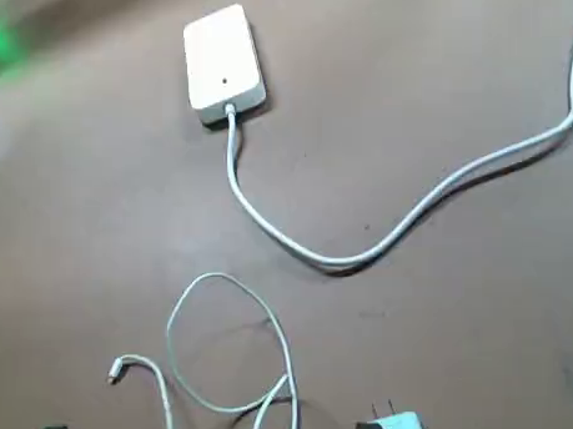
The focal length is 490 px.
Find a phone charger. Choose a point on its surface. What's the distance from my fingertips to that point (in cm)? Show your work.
Where the fingertips would meet: at (217, 428), depth ~ 15.6 cm
Phone charger: at (224, 75), depth ~ 57.8 cm
Ahead = object depth - fingertip depth = 57.8 - 15.6 = 42.2 cm
Right of the fingertips ~ -1.5 cm
Down from the fingertips ~ -27.5 cm
Total distance = sqrt(ahead**2 + right**2 + down**2) = sqrt(42.2**2 + (-1.5)**2 + (-27.5)**2) = 50.4 cm
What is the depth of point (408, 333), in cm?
38.5
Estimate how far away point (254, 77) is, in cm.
55.8
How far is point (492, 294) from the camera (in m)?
0.376
